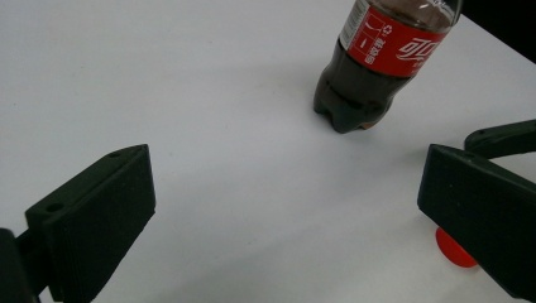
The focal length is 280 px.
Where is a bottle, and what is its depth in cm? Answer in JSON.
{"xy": [395, 29], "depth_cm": 16.0}
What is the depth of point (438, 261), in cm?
18.4
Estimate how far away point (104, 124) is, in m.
0.19
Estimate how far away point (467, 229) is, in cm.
7.7
